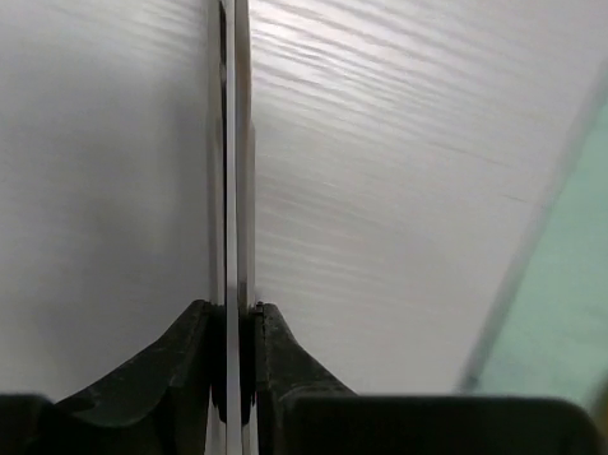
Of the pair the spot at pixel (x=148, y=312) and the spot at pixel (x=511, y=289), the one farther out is the spot at pixel (x=511, y=289).
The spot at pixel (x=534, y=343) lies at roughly 180 mm from the camera.
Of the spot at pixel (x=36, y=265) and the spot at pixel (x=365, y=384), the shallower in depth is the spot at pixel (x=36, y=265).
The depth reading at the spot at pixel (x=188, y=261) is 148 mm.
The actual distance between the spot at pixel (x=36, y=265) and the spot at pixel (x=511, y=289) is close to 151 mm.
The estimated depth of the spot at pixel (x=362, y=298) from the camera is 162 mm.
